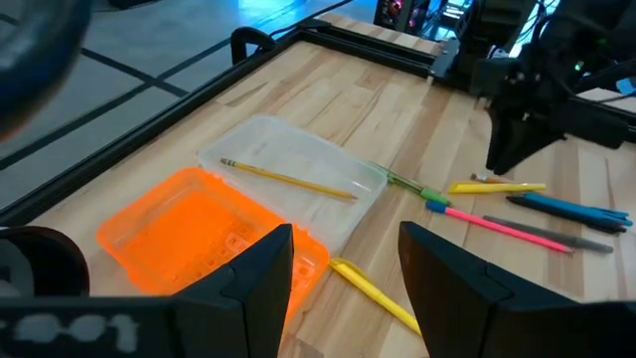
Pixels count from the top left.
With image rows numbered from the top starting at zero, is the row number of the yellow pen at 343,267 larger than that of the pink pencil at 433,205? Yes.
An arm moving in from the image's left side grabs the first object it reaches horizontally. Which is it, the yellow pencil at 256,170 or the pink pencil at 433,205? The yellow pencil.
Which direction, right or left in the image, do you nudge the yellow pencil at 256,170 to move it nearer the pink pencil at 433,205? Right.
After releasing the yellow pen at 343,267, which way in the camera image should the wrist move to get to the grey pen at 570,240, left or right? Right.
